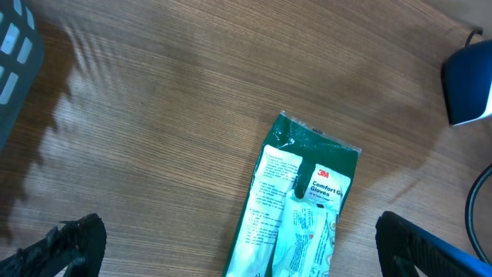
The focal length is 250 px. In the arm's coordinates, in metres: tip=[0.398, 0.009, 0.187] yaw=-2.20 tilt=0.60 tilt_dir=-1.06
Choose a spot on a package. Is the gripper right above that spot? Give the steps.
Package: at (306, 162)
Spot straight below the gripper: (198, 181)
Gap right in the image ≈ 0.133 m
Gap up in the image ≈ 0.023 m
Image right, in the arm's axes = (cos(yaw), sin(yaw)) = (cos(-2.20), sin(-2.20)) = (-0.589, -0.808)
Image up, in the arm's axes = (-sin(yaw), cos(yaw)) = (0.808, -0.589)
Move = gap right × image right + gap up × image up = 0.133 × (-0.589, -0.808) + 0.023 × (0.808, -0.589) = (-0.060, -0.121) m
Target = tip + move = (0.398, 0.009) + (-0.060, -0.121) = (0.338, -0.112) m
Length of the move = √((-0.060)² + (-0.121)²) = 0.135 m
Lined up (within 0.02 m)? 0.135 ≥ 0.02, so no
